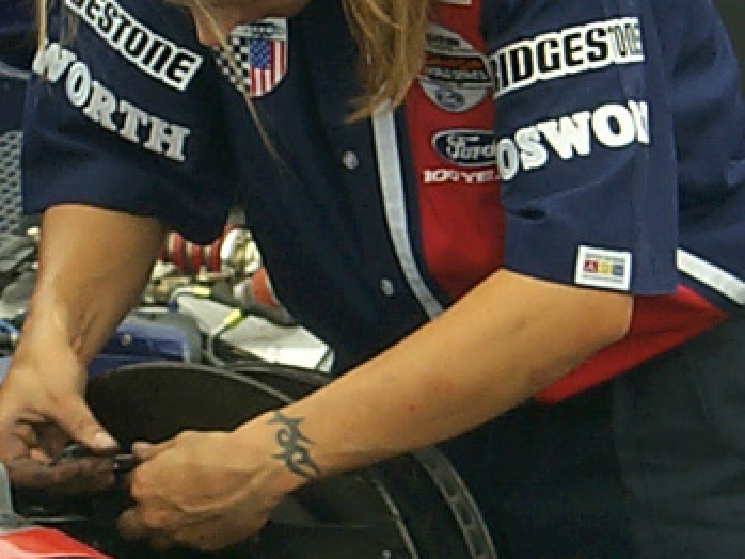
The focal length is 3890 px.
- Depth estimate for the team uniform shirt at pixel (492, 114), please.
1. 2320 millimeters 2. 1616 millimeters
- 1. 2320 millimeters
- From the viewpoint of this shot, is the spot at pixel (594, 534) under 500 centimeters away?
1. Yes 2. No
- 1. Yes
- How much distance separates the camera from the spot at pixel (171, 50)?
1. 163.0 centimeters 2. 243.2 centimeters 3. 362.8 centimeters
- 2. 243.2 centimeters
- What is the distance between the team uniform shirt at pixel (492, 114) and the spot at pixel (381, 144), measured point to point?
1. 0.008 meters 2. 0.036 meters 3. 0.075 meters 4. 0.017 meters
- 3. 0.075 meters
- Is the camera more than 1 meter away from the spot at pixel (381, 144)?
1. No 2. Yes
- 2. Yes
